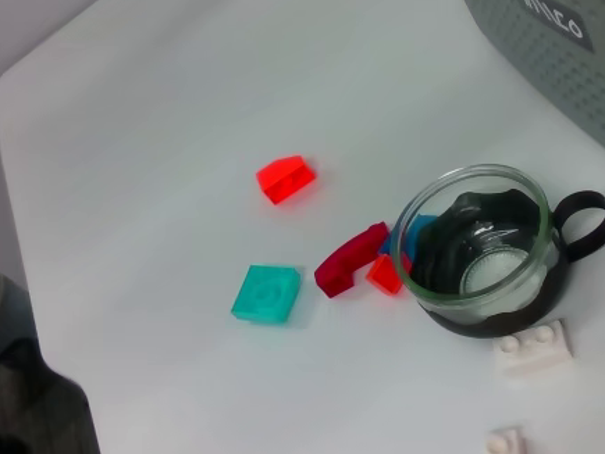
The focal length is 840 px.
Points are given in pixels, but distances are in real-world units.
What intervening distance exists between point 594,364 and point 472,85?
200mm

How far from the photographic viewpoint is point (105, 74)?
2.442 feet

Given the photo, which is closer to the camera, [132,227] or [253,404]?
[253,404]

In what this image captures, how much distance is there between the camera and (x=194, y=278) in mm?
536

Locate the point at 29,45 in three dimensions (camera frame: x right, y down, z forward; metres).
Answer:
(-0.268, -0.180, 0.842)

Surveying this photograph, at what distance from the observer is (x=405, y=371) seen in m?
0.417

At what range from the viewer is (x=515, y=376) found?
1.264ft

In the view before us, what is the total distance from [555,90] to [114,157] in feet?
1.197

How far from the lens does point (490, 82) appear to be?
0.495 meters

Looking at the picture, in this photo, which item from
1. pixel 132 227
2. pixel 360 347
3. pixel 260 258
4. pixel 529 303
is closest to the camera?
pixel 529 303

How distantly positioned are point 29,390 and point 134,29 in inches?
47.10

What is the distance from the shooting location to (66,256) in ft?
2.037

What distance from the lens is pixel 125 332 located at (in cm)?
54.2

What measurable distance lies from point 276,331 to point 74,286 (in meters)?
0.188

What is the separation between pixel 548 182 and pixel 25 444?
58.26 inches

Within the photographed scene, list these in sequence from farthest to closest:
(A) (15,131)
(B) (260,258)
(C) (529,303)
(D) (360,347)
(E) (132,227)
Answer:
(A) (15,131)
(E) (132,227)
(B) (260,258)
(D) (360,347)
(C) (529,303)

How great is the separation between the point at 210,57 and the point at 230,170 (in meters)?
0.135

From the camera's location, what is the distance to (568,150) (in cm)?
43.8

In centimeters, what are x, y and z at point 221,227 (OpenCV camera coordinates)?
(-5.2, 0.0, 55.0)

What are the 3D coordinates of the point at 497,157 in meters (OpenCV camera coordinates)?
(0.108, -0.038, 0.461)

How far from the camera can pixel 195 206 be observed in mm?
576

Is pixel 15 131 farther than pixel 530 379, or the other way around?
pixel 15 131

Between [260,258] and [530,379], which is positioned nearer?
[530,379]
